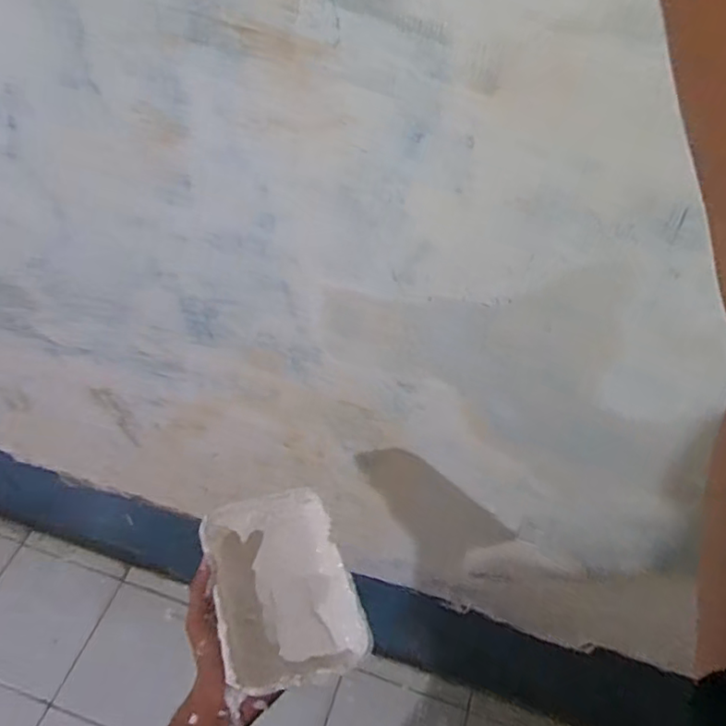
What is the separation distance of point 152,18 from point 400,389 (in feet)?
1.404

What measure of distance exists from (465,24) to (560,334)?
281 mm

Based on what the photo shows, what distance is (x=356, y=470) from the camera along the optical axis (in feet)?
2.884

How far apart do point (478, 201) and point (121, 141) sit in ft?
1.089

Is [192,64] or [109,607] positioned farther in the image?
[109,607]

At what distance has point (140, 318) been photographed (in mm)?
790

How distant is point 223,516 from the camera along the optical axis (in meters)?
0.614

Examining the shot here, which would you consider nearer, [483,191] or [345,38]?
[345,38]

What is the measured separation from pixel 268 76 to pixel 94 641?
62.28 inches

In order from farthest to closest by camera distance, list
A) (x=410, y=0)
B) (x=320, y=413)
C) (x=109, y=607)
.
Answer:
(x=109, y=607)
(x=320, y=413)
(x=410, y=0)

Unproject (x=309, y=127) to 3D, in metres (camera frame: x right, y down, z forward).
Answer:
(-0.044, -0.193, 0.516)

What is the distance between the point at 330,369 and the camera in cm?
73.2

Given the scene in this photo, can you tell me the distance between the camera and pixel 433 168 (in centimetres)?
50.7

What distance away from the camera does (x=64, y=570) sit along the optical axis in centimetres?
170.6

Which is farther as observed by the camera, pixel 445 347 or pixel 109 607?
pixel 109 607

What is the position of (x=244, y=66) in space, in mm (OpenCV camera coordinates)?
(-93, -231, 491)

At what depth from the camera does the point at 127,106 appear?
54.6cm

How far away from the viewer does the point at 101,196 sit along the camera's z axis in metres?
0.643

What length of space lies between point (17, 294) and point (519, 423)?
676mm

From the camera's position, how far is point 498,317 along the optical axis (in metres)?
0.592

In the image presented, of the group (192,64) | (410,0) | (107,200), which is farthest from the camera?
(107,200)

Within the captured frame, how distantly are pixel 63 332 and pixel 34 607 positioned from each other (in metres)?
1.127

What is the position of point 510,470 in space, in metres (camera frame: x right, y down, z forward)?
(0.183, 0.133, 0.779)
